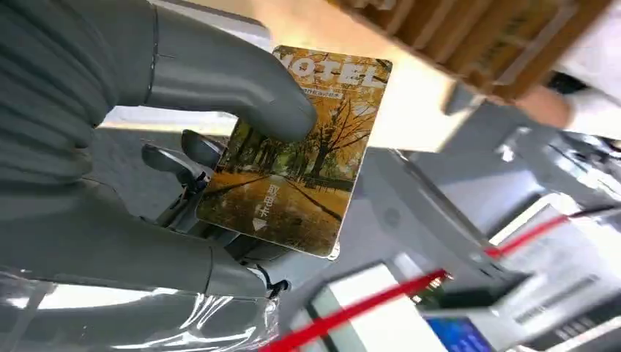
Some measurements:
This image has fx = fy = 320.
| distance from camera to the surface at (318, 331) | 36.7 inches. |
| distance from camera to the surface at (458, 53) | 9.7 inches. |
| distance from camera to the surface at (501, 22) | 8.8 inches. |
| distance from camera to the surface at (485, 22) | 9.1 inches. |
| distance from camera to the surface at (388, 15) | 8.5 inches. |
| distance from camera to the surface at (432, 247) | 53.8 inches. |
